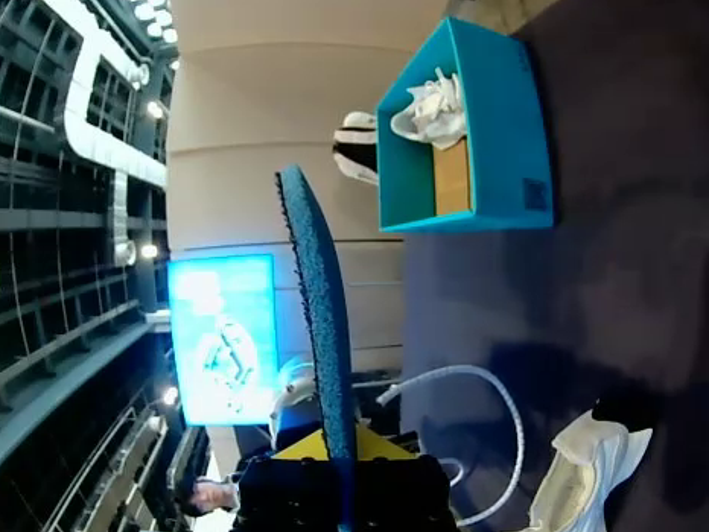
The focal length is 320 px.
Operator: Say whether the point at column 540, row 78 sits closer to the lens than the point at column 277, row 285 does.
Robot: yes
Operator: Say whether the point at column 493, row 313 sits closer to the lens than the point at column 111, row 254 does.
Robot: yes
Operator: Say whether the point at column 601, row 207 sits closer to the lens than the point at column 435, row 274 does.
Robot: yes
